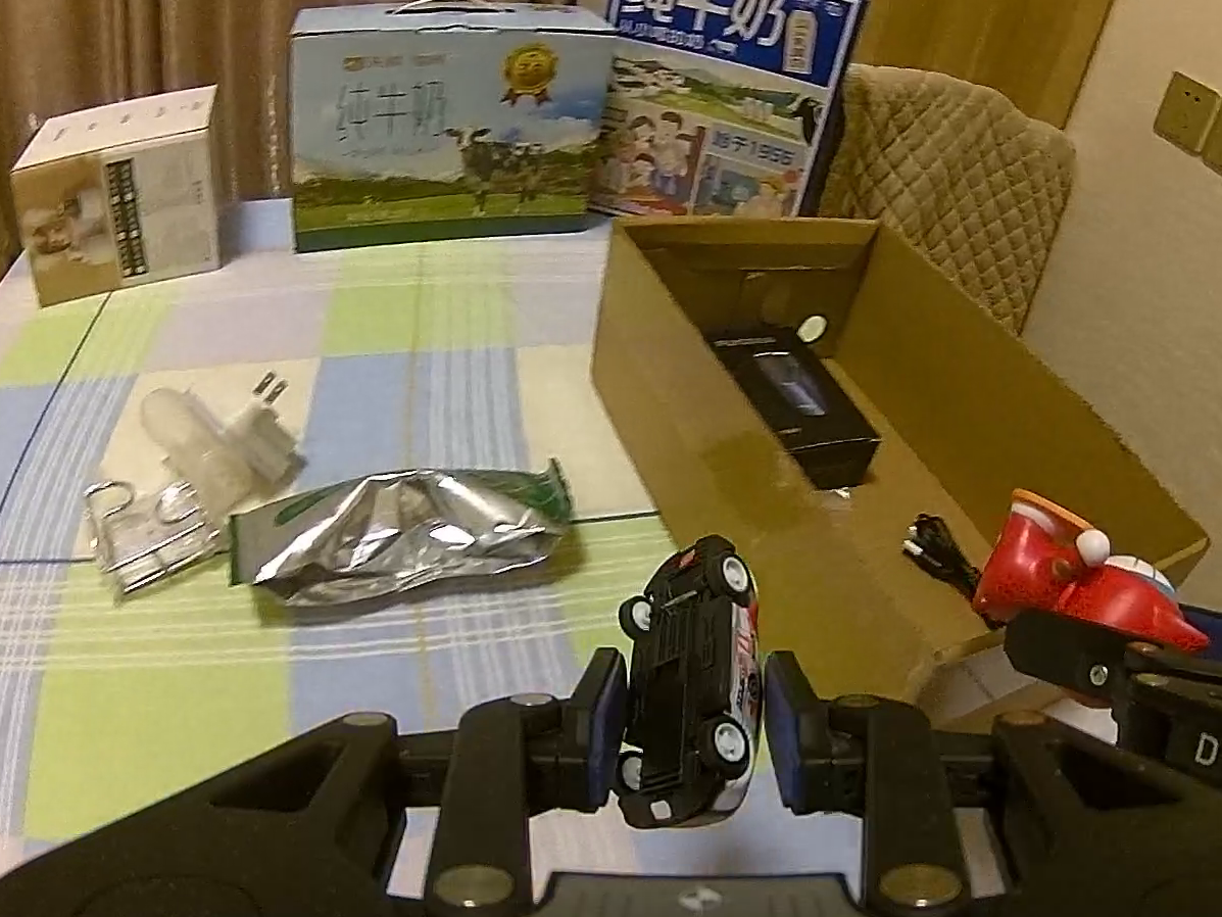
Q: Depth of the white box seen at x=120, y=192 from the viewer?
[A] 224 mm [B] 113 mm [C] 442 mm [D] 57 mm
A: [C] 442 mm
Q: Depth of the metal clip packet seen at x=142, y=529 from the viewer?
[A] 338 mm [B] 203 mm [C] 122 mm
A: [A] 338 mm
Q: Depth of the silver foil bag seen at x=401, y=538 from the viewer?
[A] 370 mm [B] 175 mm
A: [A] 370 mm
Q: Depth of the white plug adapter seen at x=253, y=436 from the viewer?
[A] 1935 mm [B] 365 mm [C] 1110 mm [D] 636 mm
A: [B] 365 mm
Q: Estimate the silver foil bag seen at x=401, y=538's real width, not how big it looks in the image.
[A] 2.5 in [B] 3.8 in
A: [A] 2.5 in
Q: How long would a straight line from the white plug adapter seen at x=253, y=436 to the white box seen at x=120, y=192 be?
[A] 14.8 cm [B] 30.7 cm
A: [B] 30.7 cm
